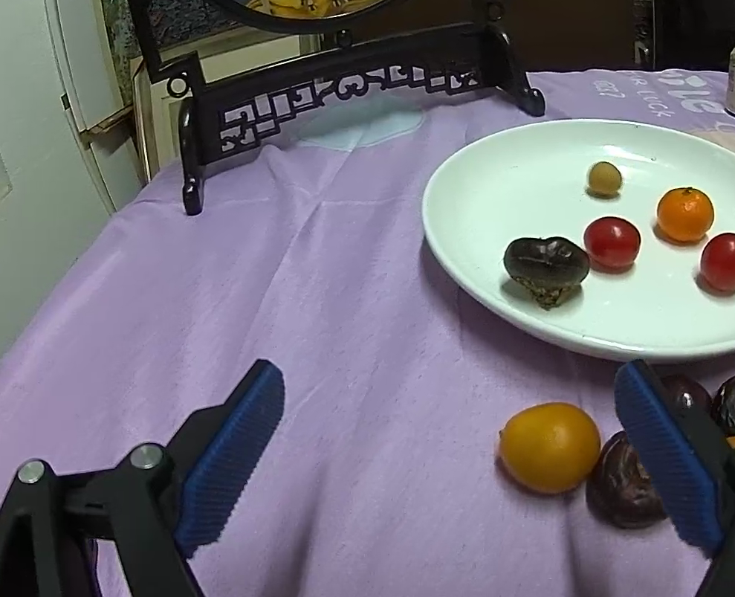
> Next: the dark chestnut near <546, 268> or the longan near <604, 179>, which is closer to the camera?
The dark chestnut.
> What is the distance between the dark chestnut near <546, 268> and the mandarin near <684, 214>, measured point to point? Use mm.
109mm.
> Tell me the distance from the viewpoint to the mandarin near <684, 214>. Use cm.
22.2cm.
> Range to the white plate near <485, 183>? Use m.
0.310m.
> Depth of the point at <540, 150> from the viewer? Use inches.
12.9in.
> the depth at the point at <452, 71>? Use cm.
46.9cm.
